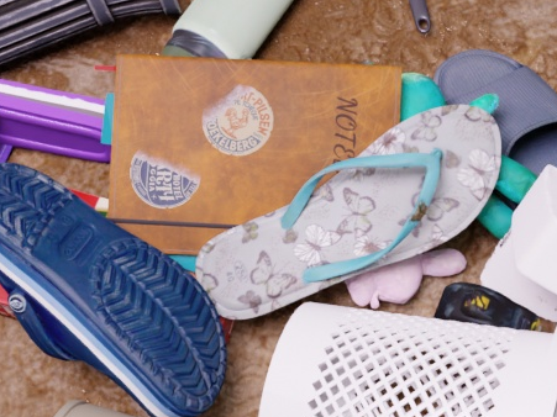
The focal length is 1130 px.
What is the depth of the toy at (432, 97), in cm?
94.6
